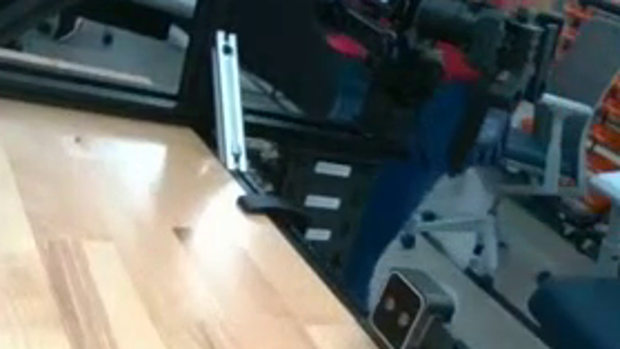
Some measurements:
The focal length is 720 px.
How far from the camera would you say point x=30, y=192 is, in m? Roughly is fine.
0.55
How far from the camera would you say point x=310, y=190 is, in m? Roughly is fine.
0.89
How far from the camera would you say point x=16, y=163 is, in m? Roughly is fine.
0.59
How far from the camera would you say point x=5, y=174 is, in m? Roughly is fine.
0.57
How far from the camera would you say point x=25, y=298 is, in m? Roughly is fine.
0.42
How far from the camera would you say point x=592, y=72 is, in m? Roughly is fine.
2.56
